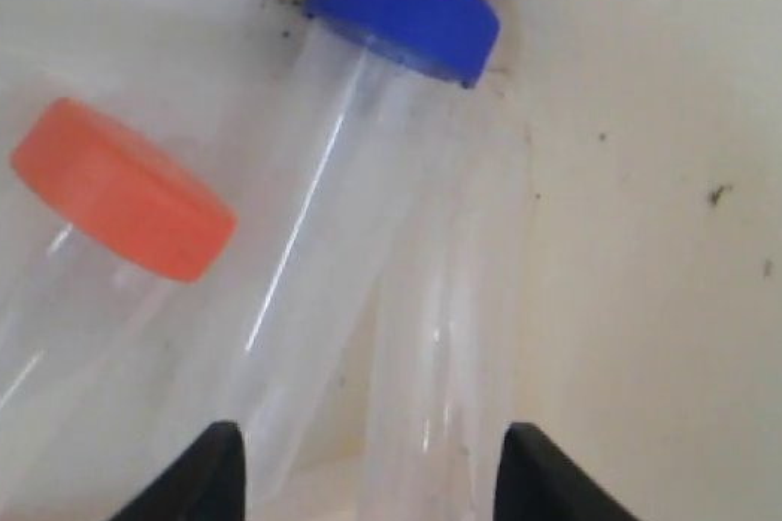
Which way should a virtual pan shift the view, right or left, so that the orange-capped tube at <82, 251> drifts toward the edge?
right
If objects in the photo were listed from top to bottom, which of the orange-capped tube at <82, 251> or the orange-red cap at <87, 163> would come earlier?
the orange-red cap
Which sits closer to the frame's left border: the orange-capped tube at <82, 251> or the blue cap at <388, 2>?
the orange-capped tube
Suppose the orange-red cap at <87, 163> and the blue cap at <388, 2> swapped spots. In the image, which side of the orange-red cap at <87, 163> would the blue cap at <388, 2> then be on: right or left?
left
